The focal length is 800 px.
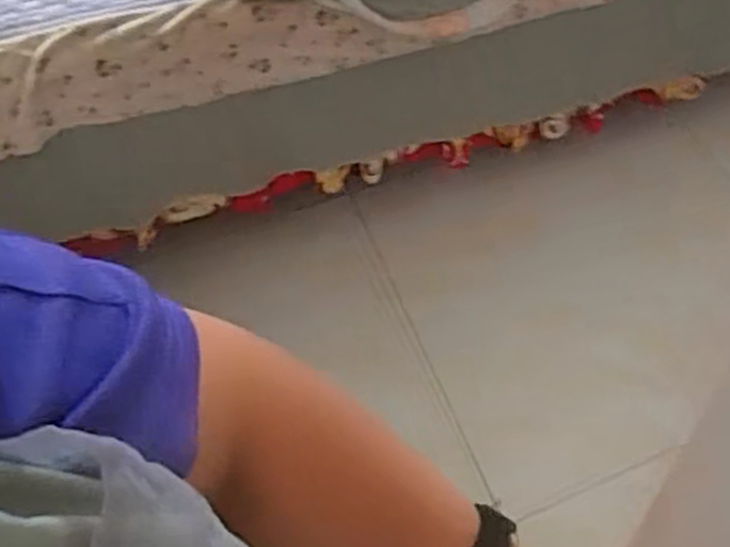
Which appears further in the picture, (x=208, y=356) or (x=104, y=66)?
(x=104, y=66)

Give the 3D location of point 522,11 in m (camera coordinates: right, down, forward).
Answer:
(0.261, -0.433, 1.279)

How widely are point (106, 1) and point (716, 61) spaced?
1223 millimetres

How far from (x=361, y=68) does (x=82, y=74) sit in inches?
16.02

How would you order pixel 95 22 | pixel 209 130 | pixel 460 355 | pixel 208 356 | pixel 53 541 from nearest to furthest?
1. pixel 53 541
2. pixel 208 356
3. pixel 95 22
4. pixel 209 130
5. pixel 460 355

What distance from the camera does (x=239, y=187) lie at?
4.680ft

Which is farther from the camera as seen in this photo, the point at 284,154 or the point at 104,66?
the point at 284,154

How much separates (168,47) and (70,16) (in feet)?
0.457

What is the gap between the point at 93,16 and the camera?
1211mm

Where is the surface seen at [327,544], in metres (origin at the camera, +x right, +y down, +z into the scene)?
(-0.014, 0.121, 0.374)

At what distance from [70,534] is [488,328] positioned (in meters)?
1.496

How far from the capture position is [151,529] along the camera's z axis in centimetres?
23.8

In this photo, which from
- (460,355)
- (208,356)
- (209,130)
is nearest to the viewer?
(208,356)

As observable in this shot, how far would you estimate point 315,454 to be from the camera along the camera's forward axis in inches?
14.58

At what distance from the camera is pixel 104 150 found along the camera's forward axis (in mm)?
1330

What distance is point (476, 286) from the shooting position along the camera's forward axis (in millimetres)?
1727

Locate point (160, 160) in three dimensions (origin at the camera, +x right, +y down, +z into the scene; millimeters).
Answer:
(-320, -187, 1359)

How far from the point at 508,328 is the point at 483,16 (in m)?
0.689

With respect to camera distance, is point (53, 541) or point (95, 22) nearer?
point (53, 541)

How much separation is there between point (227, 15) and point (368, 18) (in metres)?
0.205

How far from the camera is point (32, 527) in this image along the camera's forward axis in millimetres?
214

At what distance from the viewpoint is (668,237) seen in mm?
1779

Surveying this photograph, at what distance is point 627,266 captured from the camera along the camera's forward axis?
5.800 feet
